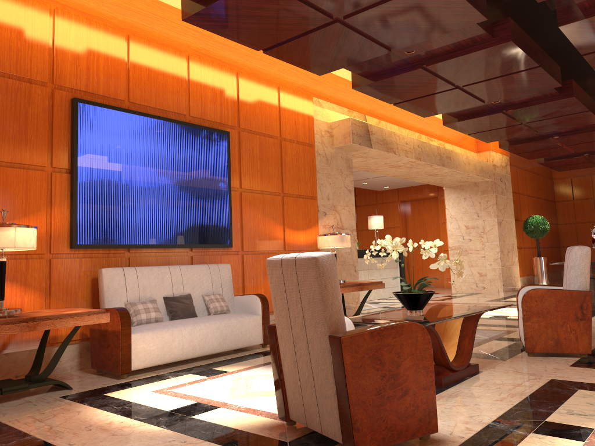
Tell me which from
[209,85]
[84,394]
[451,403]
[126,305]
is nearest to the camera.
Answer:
[451,403]

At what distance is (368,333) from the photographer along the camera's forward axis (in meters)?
2.42

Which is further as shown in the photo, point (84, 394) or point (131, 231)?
point (131, 231)

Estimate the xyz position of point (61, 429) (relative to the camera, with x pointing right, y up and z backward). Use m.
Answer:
(-1.38, -1.33, -3.02)

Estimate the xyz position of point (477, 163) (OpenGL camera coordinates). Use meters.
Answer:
(4.20, 0.91, -12.04)

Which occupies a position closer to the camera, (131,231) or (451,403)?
(451,403)

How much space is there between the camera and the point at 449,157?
10864 mm

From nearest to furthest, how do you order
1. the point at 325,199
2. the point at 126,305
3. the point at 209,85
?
the point at 126,305
the point at 209,85
the point at 325,199

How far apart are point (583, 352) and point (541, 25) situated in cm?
499

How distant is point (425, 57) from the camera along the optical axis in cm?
639

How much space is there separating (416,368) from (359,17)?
143 inches

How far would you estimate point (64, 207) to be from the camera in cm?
483

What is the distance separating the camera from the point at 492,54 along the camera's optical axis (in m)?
6.12

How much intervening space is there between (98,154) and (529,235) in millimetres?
12481

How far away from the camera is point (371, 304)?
10680mm

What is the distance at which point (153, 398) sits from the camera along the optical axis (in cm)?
366

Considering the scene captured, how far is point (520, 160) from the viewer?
1567 cm

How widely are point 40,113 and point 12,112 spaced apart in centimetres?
25

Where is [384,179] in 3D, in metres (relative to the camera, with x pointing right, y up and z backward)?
(2.23, 0.58, -13.21)

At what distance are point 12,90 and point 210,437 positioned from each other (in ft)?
11.7

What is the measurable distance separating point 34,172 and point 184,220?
5.45 ft

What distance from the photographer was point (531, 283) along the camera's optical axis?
603 inches

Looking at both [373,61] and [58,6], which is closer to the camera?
[58,6]
